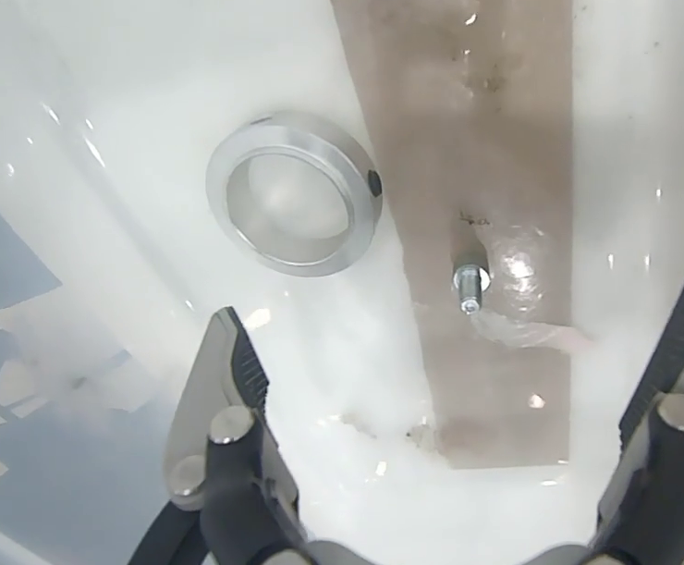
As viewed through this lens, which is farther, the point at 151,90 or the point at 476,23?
the point at 151,90

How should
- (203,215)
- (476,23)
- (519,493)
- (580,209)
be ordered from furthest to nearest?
(519,493)
(203,215)
(580,209)
(476,23)

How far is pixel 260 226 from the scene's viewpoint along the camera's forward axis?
0.152 metres

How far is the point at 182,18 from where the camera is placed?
0.416ft

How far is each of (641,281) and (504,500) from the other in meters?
0.163

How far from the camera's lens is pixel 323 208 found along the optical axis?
0.147m

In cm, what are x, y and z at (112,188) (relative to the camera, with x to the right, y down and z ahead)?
(-7.6, -3.2, 16.5)

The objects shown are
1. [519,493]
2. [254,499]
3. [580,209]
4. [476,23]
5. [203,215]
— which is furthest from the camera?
[519,493]

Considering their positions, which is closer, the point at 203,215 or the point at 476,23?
the point at 476,23

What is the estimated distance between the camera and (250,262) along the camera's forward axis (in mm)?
172

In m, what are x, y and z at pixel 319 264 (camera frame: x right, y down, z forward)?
(-0.006, -0.006, 0.152)

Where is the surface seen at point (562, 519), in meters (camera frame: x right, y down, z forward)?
(0.133, 0.143, 0.244)

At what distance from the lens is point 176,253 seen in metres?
0.177

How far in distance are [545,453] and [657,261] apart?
0.395 feet

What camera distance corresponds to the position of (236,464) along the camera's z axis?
3.37 inches

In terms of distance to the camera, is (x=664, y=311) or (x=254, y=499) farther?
(x=664, y=311)

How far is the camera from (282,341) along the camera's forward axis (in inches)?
7.68

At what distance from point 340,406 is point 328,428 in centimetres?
2.0

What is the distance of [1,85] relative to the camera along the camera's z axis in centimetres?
14.9

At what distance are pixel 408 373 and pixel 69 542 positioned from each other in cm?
12.5

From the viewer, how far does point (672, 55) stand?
0.331ft

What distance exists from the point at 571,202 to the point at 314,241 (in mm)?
86
